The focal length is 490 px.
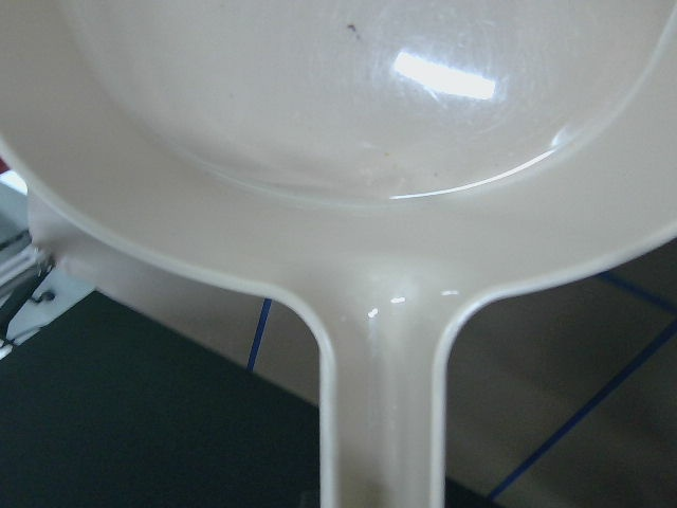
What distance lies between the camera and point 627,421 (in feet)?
1.741

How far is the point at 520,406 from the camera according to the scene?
1.879 ft

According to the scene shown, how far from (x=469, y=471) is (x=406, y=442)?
1.825ft

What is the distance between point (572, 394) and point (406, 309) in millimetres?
452

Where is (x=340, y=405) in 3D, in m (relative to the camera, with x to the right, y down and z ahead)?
(0.000, 0.048, 0.158)

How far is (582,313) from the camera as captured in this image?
484mm

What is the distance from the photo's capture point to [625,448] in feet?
1.797

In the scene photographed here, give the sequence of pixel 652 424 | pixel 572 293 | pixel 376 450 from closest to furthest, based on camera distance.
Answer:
pixel 376 450 < pixel 572 293 < pixel 652 424

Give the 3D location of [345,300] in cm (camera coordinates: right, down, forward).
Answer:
(0.2, 1.5, 17.2)

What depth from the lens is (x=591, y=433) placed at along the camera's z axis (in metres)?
0.556

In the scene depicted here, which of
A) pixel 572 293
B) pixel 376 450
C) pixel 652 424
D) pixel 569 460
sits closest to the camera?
pixel 376 450

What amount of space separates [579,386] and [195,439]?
1.518 ft

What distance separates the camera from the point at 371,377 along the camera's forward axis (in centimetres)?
16.4

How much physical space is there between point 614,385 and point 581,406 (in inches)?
1.83

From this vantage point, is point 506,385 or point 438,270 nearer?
point 438,270

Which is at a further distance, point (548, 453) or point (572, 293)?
point (548, 453)

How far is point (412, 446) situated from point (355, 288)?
0.056m

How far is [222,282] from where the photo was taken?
15.1 centimetres

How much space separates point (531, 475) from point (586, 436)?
3.97 inches

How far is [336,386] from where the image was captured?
0.158 meters

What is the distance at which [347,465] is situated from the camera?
0.517ft

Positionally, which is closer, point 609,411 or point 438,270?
point 438,270

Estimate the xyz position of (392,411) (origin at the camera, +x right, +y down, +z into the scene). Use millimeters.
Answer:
(18, 51, 164)
